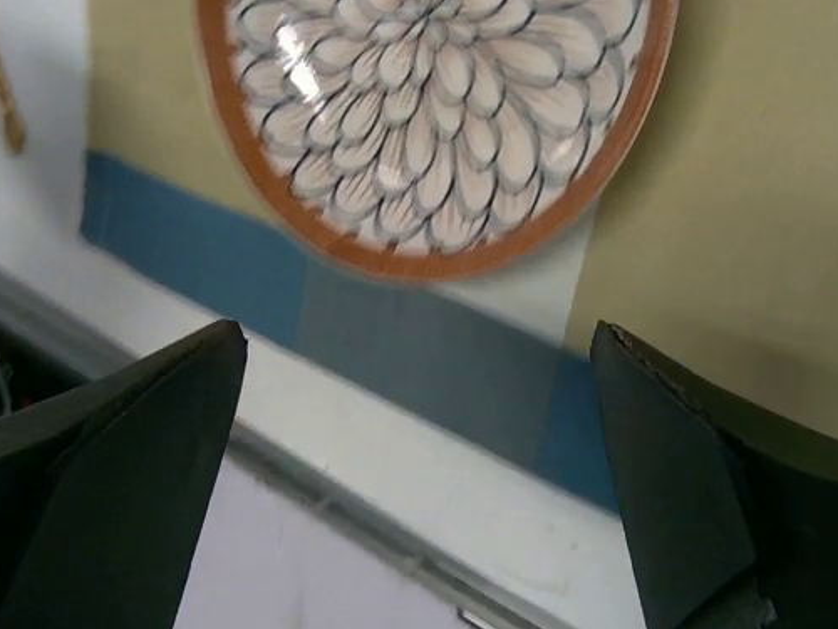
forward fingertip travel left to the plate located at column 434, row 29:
15 centimeters
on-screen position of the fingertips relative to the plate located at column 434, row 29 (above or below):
below
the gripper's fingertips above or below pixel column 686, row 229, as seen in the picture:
below
